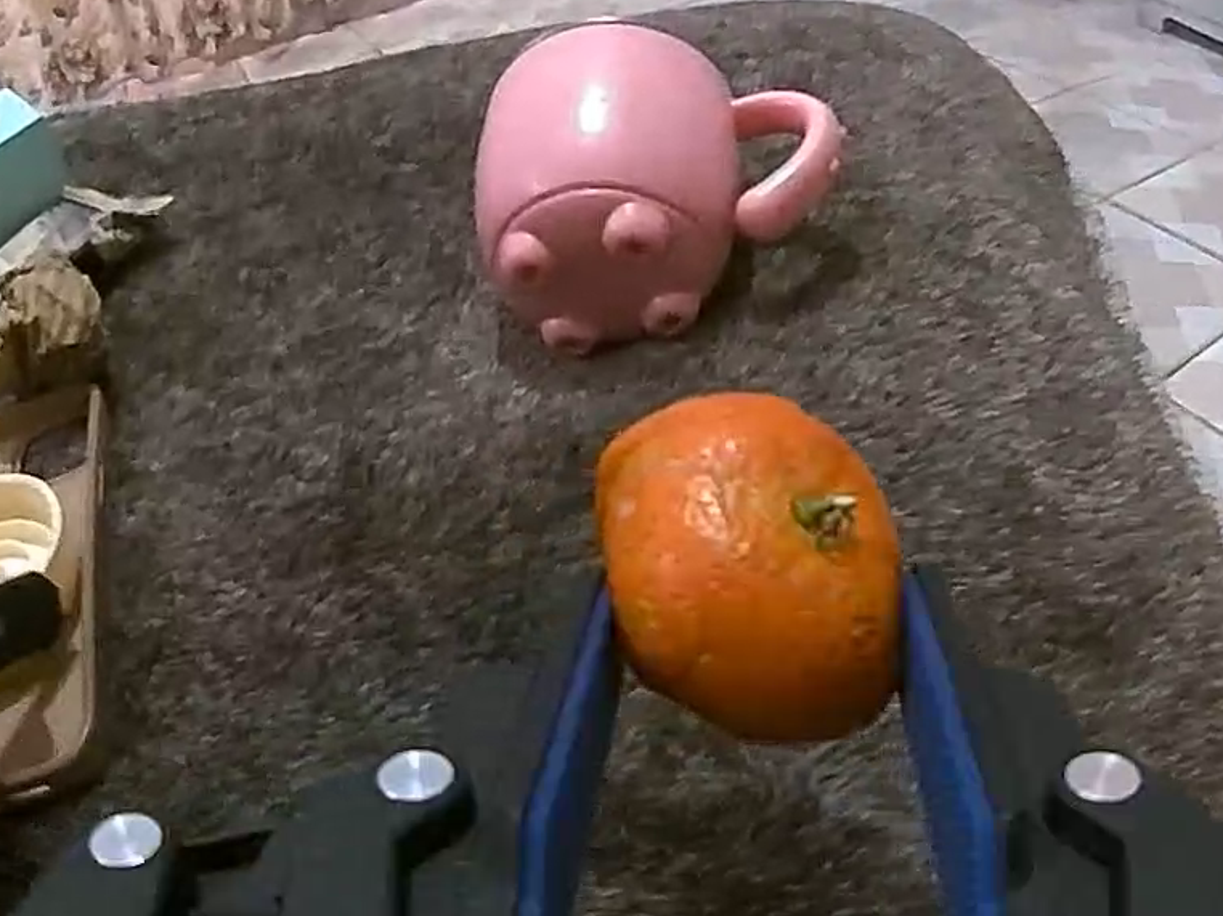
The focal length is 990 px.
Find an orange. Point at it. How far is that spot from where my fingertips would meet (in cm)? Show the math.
Where the fingertips would meet: at (763, 604), depth ≈ 12.9 cm
Orange: at (745, 528), depth ≈ 10.6 cm
Ahead = object depth - fingertip depth = 10.6 - 12.9 = -2.3 cm
Right of the fingertips ≈ -0.2 cm
Down from the fingertips ≈ -1.5 cm
Total distance = sqrt(ahead^2 + right^2 + down^2) = sqrt((-2.3)^2 + (-0.2)^2 + (-1.5)^2) = 2.8 cm
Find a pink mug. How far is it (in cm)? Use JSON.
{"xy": [610, 202], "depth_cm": 24.0}
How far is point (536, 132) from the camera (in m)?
0.25
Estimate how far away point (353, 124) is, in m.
0.39
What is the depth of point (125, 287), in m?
0.31
